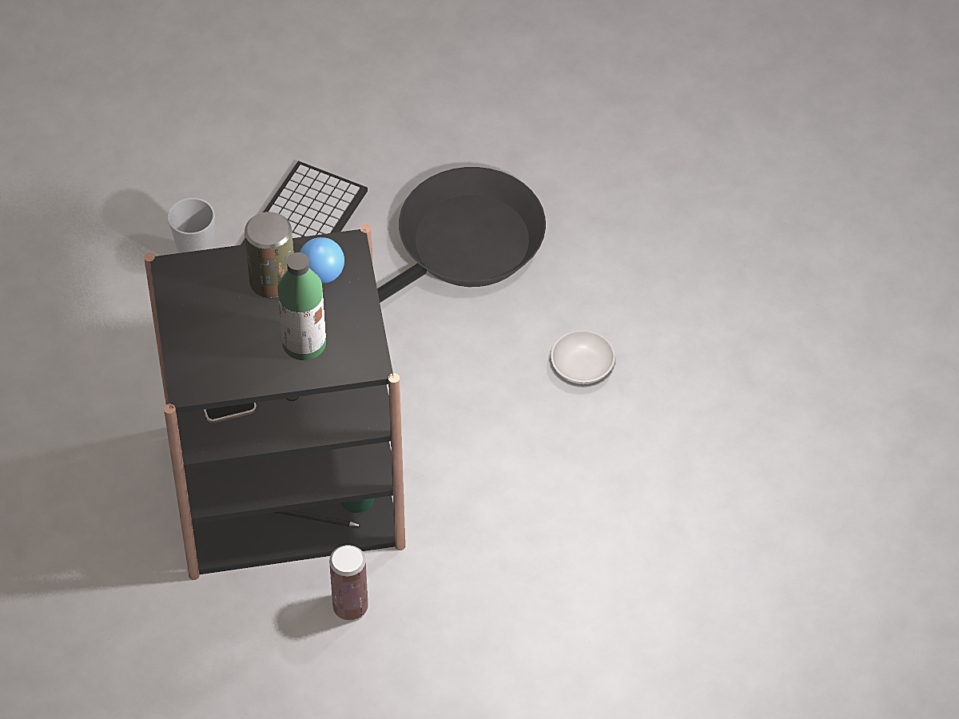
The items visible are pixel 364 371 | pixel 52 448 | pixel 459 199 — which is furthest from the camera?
pixel 459 199

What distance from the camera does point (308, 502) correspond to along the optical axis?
4.278m

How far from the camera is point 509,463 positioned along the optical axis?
4506mm

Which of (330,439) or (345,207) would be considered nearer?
(330,439)

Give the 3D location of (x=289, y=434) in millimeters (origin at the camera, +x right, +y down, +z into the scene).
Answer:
(-273, 107, 4177)

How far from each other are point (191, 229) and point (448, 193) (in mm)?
431

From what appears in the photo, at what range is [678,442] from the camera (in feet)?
14.863

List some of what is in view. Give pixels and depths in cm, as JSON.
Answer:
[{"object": "can", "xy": [268, 252], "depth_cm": 405.1}, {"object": "cup", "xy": [192, 224], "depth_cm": 471.2}]

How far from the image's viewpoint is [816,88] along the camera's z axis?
4961 mm

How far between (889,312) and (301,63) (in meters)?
1.103

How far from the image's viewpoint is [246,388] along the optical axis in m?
4.050

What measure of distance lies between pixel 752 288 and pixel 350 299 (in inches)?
33.24

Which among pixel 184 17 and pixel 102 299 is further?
pixel 184 17

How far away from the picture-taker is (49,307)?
4.682 metres

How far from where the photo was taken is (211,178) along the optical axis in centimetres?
484.1

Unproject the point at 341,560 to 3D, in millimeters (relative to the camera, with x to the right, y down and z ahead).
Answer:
(-201, 294, 4244)

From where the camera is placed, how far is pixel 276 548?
4398 millimetres

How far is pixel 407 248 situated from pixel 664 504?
0.614m
